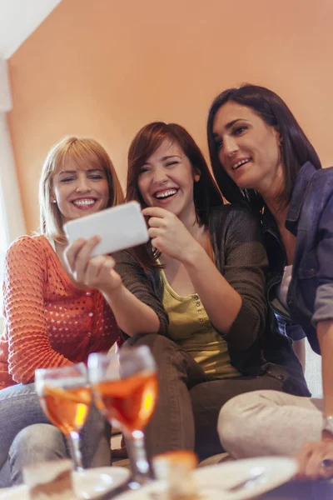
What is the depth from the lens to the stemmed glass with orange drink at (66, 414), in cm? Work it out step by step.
Edge pixels: (58, 367), (79, 471)
True size across the view ≈ 12.2 cm
Size in pixels = √((79 − 58)² + (471 − 367)²) = 106 px
Focal length ≈ 590 px
Depth = focal length × true size ÷ size in pixels = 590 × 12.2 ÷ 106 = 67.9 cm
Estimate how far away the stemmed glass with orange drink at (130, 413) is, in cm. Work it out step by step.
Edge pixels: (119, 351), (142, 484)
True size across the view ≈ 14.0 cm
Size in pixels = √((142 − 119)² + (484 − 351)²) = 135 px
Depth = focal length × true size ÷ size in pixels = 590 × 14.0 ÷ 135 = 61.2 cm
